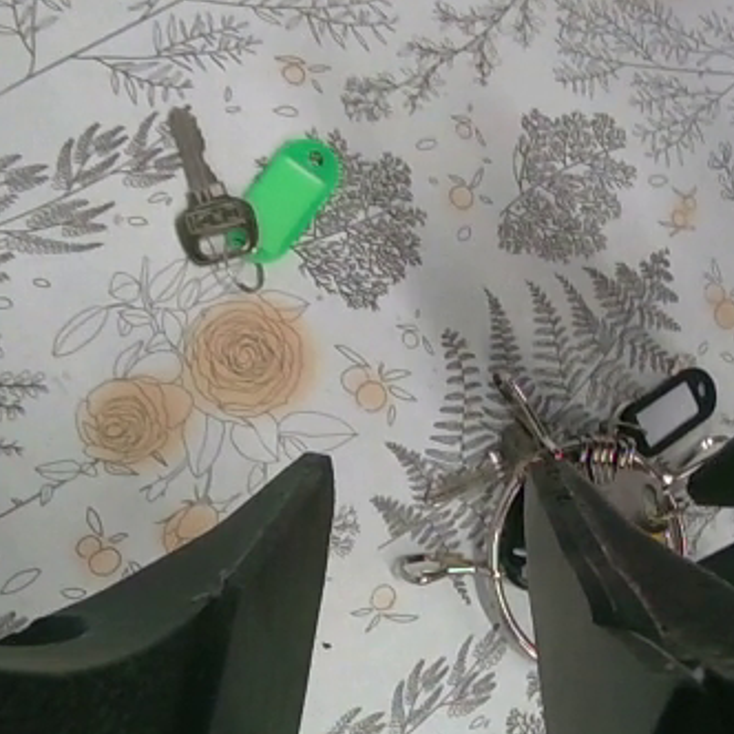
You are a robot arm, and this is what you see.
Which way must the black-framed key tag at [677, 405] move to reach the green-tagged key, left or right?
left

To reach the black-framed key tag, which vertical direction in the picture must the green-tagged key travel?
down

